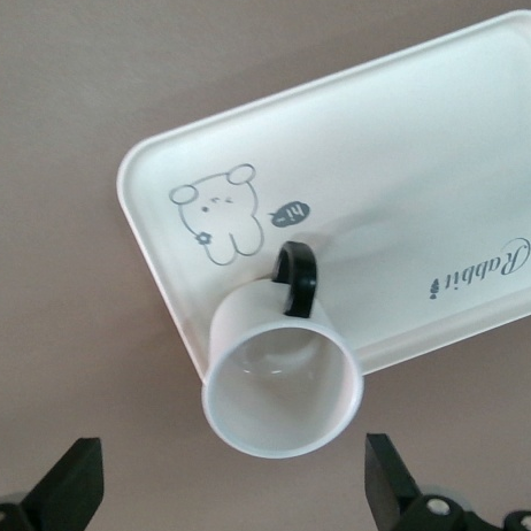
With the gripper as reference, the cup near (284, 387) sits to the right.
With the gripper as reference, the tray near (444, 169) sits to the right.
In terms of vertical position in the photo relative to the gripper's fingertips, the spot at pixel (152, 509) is further down.
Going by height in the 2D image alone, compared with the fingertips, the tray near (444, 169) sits higher.
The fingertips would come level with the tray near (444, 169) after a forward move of 6in.
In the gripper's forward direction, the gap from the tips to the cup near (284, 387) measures 7in.
